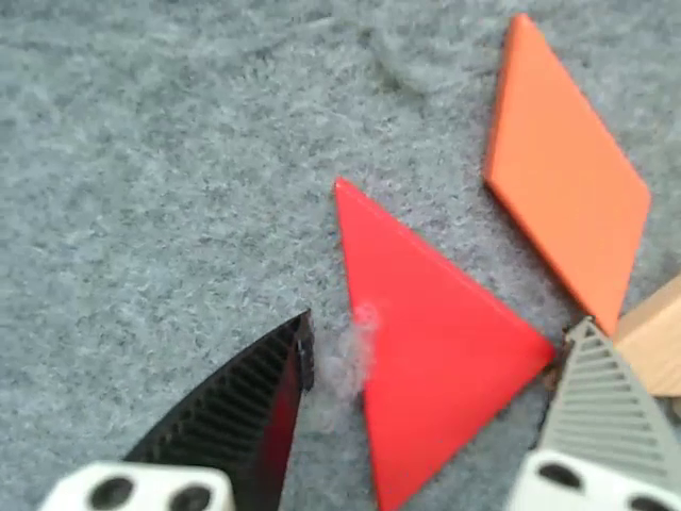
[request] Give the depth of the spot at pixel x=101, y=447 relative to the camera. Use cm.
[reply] About 14.0 centimetres
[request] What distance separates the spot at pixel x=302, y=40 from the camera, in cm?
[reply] About 10.8 centimetres
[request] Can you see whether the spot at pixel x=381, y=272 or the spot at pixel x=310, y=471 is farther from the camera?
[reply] The spot at pixel x=310, y=471
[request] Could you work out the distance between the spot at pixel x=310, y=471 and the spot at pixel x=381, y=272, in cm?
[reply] About 6.5 centimetres
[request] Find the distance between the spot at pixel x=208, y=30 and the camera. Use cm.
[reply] About 10.8 centimetres
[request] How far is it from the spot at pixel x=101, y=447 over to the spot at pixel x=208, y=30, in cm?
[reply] About 11.8 centimetres
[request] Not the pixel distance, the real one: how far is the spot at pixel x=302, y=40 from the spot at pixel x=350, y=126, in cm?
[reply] About 2.1 centimetres
